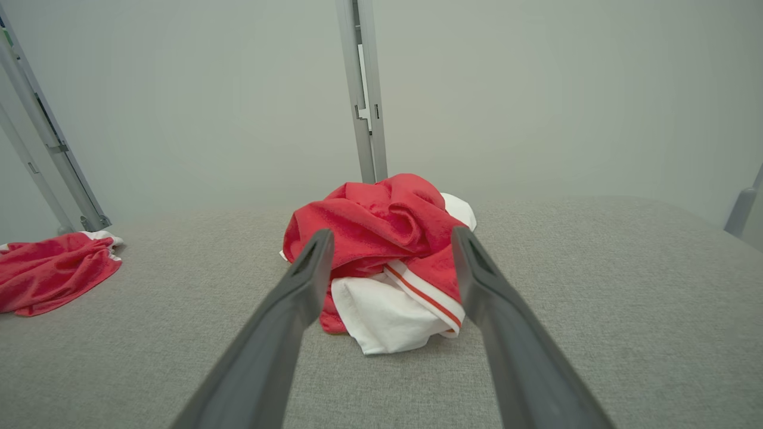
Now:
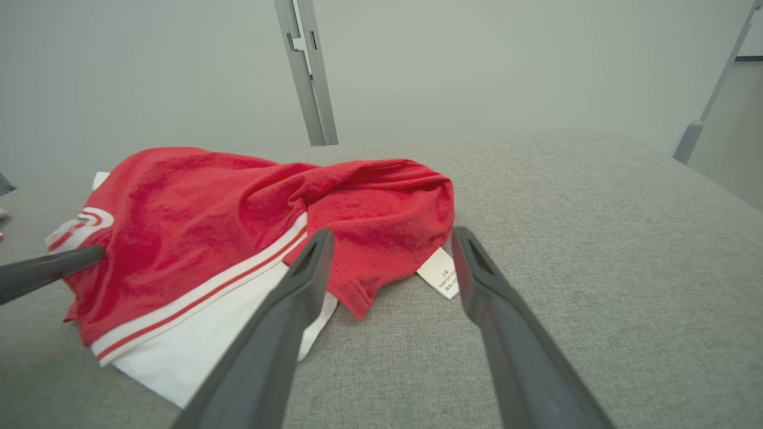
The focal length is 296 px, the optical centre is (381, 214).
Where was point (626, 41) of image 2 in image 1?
[668, 114]
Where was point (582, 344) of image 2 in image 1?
[630, 394]
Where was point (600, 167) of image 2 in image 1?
[646, 235]
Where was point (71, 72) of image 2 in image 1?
[172, 128]
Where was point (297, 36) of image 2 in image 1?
[362, 107]
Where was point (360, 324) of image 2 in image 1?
[430, 360]
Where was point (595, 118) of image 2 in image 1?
[641, 184]
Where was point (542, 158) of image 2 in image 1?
[589, 224]
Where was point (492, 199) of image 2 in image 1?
[543, 260]
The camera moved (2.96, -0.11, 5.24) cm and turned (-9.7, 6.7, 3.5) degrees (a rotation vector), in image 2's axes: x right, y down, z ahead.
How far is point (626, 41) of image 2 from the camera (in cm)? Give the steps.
In image 1: (668, 114)
Lens distortion: too large to triangulate
Depth: about 63.2 cm
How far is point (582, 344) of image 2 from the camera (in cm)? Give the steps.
In image 1: (630, 394)
Lens distortion: too large to triangulate
Depth: about 17.4 cm
